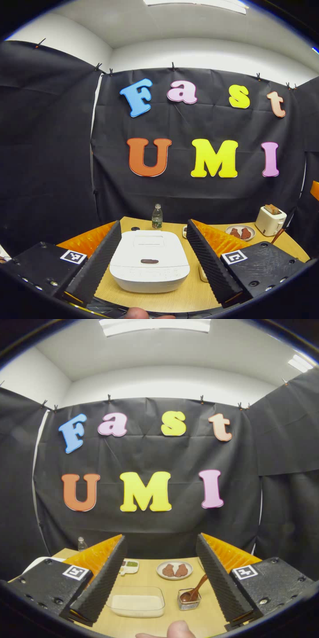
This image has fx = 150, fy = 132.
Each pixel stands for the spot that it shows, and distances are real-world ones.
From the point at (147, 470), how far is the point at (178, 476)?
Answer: 23.1 centimetres.
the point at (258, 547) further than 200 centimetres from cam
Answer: No.
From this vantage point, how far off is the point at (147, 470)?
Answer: 102.4 centimetres.
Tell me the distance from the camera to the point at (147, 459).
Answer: 103.4 centimetres.
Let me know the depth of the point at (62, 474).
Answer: 88.1 centimetres.
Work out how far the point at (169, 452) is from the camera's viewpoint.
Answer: 105.1 centimetres.
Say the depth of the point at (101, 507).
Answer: 94.0 centimetres.
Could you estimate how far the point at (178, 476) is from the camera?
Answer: 102.5 centimetres.
